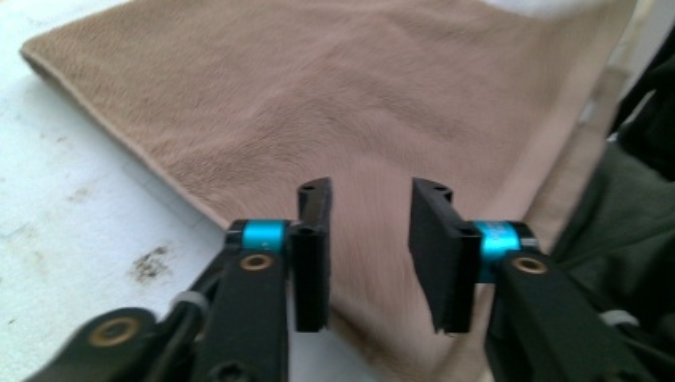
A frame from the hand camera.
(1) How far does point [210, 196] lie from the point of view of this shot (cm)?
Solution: 20.3 cm.
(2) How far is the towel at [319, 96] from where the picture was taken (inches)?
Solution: Around 10.1 in.
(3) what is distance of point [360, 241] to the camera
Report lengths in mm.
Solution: 198 mm from the camera.
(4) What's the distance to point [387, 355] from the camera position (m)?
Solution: Around 0.163 m.
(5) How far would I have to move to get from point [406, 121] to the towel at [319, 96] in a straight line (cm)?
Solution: I'd say 6.7 cm.
